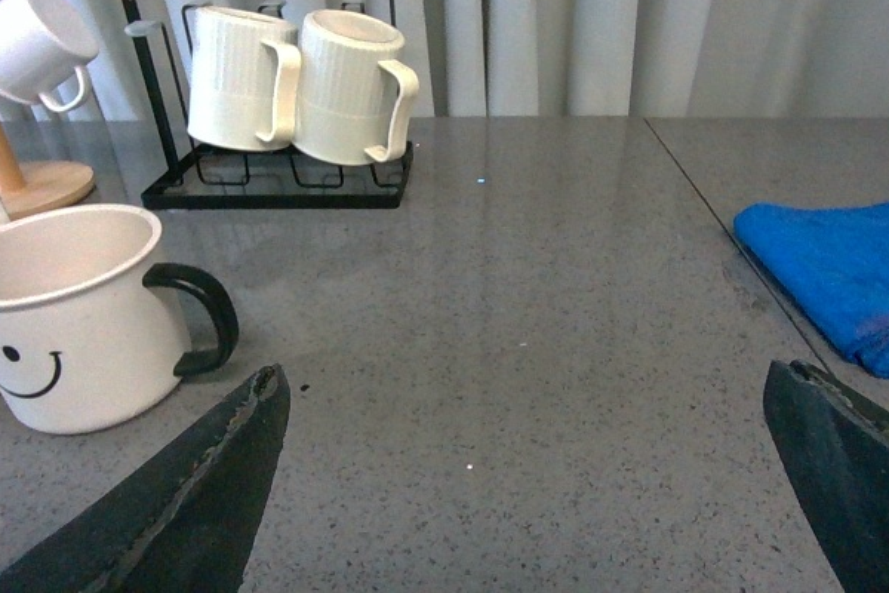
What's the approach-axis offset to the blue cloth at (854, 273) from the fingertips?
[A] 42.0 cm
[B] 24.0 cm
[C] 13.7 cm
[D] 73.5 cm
B
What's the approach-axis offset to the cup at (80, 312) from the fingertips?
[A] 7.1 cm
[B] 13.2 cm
B
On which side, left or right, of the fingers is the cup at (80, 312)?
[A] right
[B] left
B
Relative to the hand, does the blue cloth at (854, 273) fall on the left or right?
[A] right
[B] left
A
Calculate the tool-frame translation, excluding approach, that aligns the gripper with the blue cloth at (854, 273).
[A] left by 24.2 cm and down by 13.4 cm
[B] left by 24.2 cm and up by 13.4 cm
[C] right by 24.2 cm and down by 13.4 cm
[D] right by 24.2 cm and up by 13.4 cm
C
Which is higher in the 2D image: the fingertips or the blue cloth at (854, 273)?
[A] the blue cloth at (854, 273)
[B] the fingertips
A
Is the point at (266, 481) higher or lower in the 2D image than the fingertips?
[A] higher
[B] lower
B
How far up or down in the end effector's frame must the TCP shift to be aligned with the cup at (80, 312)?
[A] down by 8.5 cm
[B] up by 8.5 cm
A
